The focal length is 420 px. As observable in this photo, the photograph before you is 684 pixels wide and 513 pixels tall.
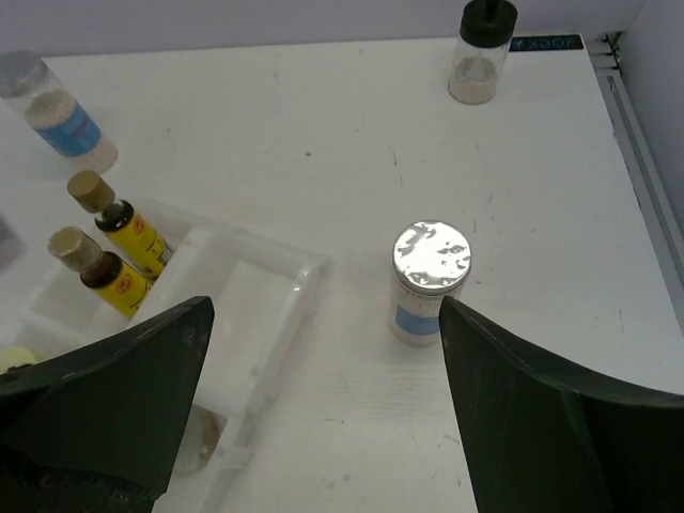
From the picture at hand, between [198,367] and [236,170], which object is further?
[236,170]

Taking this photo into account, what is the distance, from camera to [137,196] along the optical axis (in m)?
0.536

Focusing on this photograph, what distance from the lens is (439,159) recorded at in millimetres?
524

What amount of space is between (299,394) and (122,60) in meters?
0.600

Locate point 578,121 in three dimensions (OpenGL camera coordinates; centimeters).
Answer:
(30.4, 18.2, -53.3)

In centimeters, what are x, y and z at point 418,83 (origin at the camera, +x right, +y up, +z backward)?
(10.7, 25.1, -58.4)

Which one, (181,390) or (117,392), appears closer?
(117,392)

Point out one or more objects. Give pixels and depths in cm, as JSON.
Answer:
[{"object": "tray", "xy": [257, 311], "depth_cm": 45.2}, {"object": "silver-lidded blue-labelled jar", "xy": [431, 280], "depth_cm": 29.4}]

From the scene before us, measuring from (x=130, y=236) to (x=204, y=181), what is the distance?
0.162 meters

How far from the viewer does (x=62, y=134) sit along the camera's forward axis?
1.611 ft

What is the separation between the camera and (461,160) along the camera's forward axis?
0.520m

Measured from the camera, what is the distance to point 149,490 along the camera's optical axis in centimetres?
10.3

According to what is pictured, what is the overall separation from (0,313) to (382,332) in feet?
1.439

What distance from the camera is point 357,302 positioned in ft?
1.473

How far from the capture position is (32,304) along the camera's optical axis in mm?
386

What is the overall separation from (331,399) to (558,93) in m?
0.493

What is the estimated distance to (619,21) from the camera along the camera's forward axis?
0.597m

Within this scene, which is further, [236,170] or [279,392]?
[236,170]
